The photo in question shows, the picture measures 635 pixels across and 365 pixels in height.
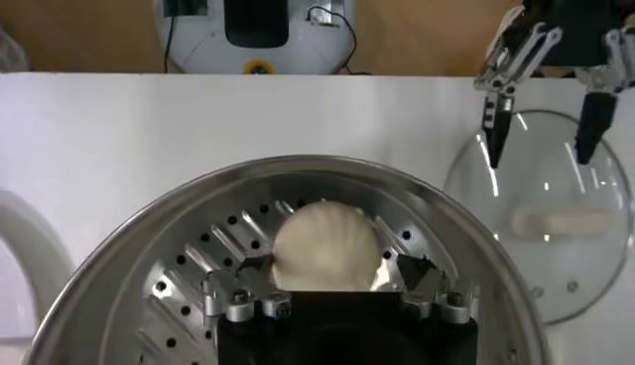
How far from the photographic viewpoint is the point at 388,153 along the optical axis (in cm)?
41.5

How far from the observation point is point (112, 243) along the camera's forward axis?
0.541 ft

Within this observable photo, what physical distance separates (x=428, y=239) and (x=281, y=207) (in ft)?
0.40

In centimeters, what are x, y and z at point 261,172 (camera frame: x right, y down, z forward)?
(-3.3, -0.7, 18.2)

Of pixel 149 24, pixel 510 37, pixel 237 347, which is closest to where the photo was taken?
pixel 237 347

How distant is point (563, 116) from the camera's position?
1.473 feet

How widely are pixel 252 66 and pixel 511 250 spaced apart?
2.500 feet

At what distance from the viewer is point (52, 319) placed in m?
0.16

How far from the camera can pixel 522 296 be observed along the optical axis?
0.19 m

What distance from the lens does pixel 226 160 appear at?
385mm

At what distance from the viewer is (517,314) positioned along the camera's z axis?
199 mm

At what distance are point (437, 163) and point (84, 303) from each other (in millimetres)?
386

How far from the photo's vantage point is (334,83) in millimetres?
408

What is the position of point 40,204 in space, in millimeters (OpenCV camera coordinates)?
(-306, 23, 350)

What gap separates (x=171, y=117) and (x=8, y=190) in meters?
0.18

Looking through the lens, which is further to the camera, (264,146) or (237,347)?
(264,146)

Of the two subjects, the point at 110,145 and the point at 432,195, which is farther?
the point at 110,145
